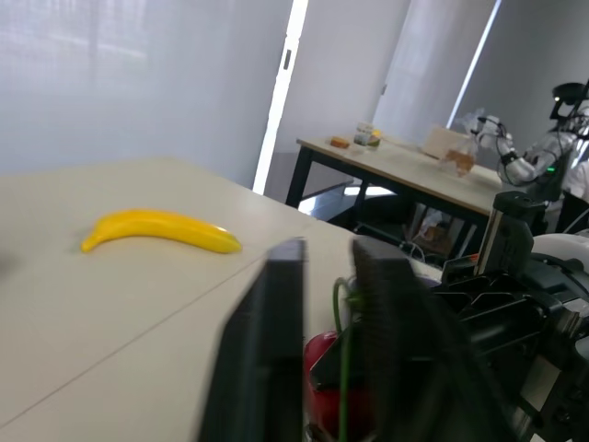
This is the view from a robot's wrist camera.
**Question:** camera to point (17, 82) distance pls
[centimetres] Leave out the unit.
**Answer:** 60.1

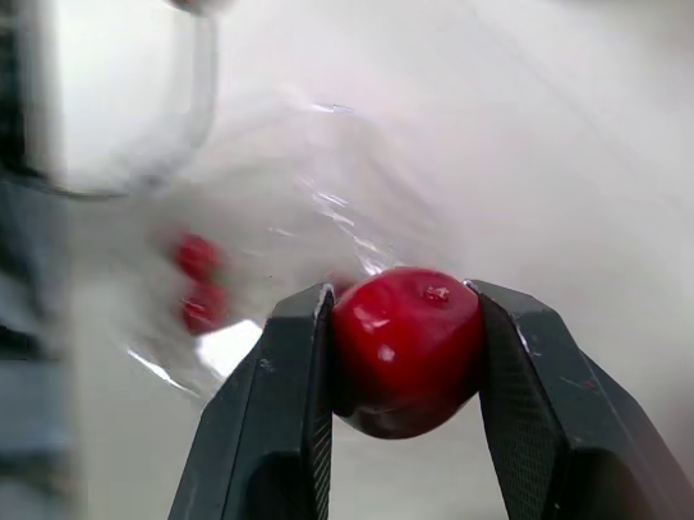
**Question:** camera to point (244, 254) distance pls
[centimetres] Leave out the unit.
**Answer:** 31.7

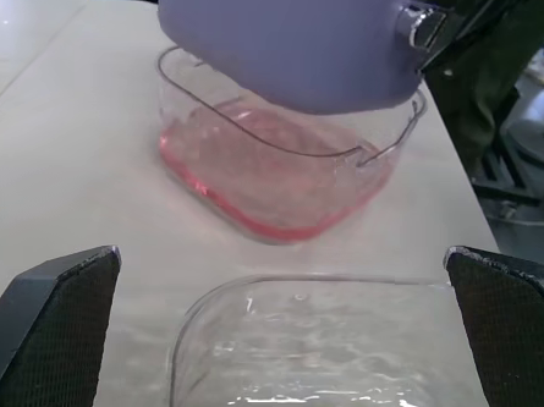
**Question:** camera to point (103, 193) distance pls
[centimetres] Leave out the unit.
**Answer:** 30.2

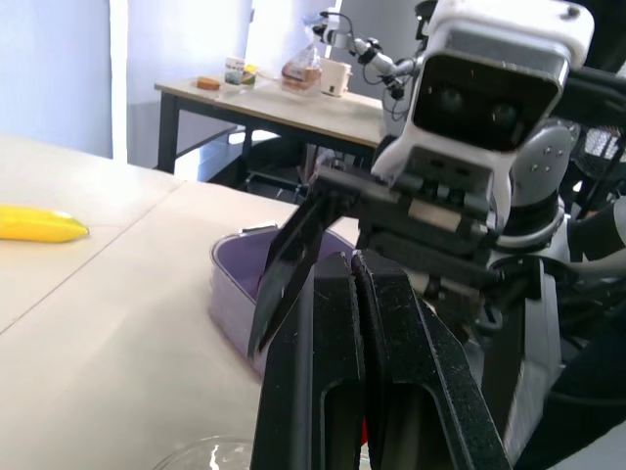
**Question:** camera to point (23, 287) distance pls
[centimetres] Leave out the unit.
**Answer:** 34.5

